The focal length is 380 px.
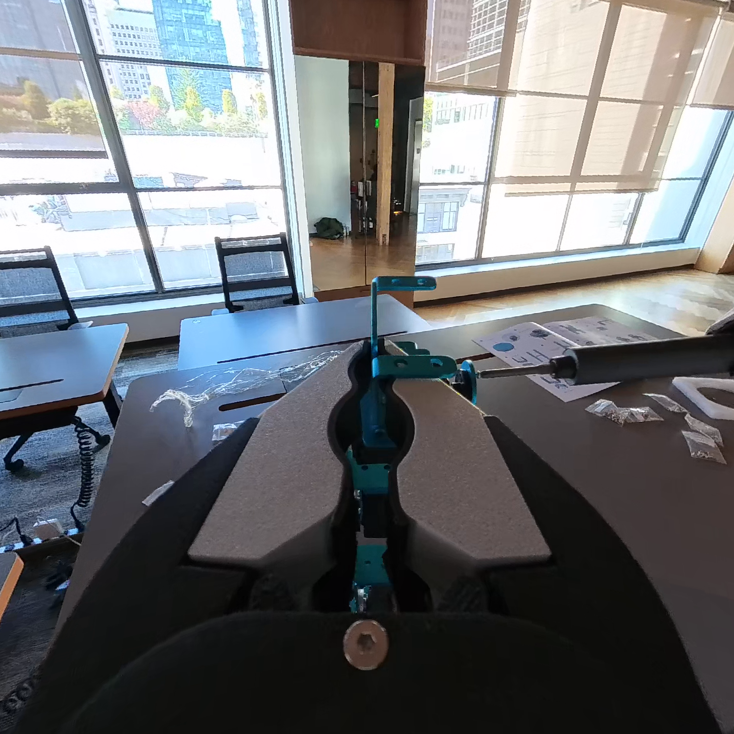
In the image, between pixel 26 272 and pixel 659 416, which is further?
pixel 26 272

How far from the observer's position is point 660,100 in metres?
4.306

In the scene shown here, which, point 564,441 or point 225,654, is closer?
point 225,654

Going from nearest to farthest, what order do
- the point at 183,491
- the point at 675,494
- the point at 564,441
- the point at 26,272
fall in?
1. the point at 183,491
2. the point at 675,494
3. the point at 564,441
4. the point at 26,272

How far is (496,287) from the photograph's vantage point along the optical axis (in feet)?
14.433

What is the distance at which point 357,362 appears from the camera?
0.120 meters

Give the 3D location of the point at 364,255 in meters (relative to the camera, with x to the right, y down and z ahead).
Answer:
(-0.013, -0.942, 3.281)

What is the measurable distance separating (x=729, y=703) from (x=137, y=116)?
3838 millimetres

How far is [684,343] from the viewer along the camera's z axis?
15.2 cm

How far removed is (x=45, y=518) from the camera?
5.696ft

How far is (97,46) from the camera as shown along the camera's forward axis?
8.654 feet

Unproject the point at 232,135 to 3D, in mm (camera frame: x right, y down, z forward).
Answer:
(-1060, -1831, 3122)

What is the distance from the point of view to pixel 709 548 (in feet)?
1.323

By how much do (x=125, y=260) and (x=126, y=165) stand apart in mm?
719

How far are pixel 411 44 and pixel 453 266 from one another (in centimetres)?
206.8

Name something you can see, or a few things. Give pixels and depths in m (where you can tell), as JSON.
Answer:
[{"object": "printed sheet", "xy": [556, 343]}, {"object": "screwdriver", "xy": [635, 358], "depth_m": 0.152}]

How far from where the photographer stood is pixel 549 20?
11.548ft

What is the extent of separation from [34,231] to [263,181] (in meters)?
1.743
